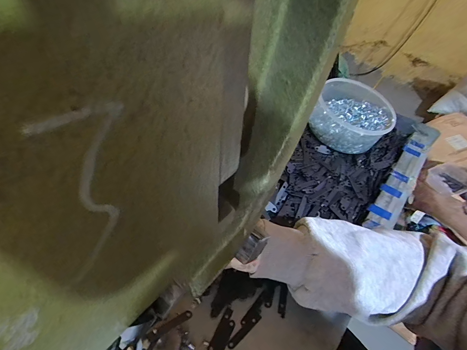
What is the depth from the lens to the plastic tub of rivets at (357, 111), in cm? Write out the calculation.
Edges: (320, 93), (394, 127)
Real size parallel to the image plane ≈ 16.1 cm
Apparent size = sqrt((394 - 320)^2 + (127 - 93)^2) = 81 px
Focal length ≈ 270 px
Distance = focal length * real size / apparent size = 270 * 16.1 / 81 = 53.7 cm
